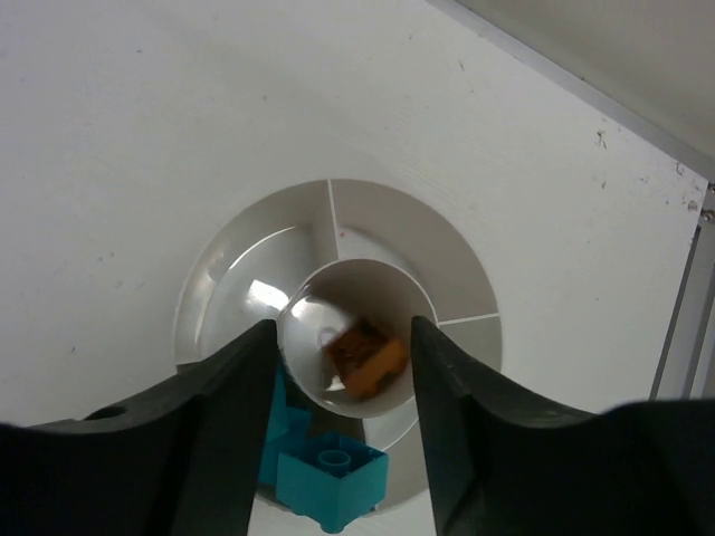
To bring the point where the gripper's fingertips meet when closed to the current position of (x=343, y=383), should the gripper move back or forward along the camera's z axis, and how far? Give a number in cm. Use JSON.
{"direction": "forward", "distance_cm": 4.8}

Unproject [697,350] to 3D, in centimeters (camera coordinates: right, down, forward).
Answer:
(28.5, 6.7, 36.9)

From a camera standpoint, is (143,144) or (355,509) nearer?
(355,509)

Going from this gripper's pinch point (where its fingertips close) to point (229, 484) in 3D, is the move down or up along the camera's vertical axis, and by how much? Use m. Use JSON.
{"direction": "down", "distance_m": 0.026}

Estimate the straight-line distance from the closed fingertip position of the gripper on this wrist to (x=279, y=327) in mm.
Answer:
32

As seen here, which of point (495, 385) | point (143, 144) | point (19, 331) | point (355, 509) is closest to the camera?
point (495, 385)

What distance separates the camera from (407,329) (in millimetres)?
199

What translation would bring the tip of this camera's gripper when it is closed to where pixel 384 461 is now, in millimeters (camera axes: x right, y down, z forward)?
(15, 56, 24)

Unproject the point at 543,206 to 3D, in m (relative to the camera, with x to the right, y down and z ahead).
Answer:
(0.142, -0.050, 0.339)

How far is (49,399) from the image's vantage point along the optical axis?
0.24 metres

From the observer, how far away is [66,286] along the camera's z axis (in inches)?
10.08

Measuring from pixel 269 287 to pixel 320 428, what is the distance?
0.349 ft

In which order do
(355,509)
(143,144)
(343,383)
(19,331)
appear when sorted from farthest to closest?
(143,144)
(19,331)
(343,383)
(355,509)

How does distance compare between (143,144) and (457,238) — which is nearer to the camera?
(457,238)

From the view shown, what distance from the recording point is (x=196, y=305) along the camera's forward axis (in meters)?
0.20

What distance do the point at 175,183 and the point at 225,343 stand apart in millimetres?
108

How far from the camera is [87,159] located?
272mm

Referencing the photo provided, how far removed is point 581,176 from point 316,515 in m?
0.32

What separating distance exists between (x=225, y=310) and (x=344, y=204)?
0.10 m

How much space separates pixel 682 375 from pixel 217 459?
0.40 metres

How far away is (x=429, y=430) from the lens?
112mm

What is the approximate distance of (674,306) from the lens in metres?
0.35

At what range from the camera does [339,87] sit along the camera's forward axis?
318 mm

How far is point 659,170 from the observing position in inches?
14.68

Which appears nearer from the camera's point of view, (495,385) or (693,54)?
(495,385)

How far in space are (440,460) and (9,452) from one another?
0.08 m

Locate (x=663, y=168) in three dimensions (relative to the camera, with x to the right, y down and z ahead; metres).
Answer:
(0.260, -0.089, 0.374)
